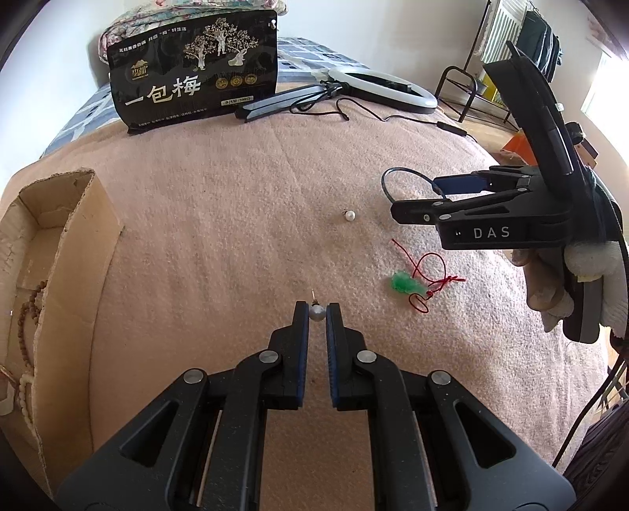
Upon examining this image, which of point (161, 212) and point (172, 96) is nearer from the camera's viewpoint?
point (161, 212)

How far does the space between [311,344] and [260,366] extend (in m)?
0.07

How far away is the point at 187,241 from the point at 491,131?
2281 mm

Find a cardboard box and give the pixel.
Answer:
[71, 244]

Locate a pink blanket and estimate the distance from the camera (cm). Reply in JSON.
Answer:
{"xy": [236, 220], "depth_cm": 18.8}

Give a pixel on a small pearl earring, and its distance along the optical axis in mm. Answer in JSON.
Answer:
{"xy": [317, 313], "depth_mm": 122}

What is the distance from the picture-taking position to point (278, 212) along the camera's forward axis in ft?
0.65

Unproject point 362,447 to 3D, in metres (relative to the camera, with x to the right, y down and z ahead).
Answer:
(0.028, 0.118, 0.106)

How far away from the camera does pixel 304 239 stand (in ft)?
0.61

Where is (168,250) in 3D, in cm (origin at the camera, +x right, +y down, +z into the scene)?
(-11.4, 0.2, 16.3)

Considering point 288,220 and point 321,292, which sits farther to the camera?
point 288,220

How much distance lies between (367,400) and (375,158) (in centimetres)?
26.0

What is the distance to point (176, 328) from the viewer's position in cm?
13.2

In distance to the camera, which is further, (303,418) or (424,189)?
(424,189)

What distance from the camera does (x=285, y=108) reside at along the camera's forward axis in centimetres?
30.7

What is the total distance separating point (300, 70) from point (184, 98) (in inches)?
15.30

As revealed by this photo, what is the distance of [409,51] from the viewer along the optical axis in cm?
128.5

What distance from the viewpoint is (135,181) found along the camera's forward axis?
201mm

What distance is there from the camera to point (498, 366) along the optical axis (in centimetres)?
14.0

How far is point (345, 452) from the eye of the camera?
0.10 metres
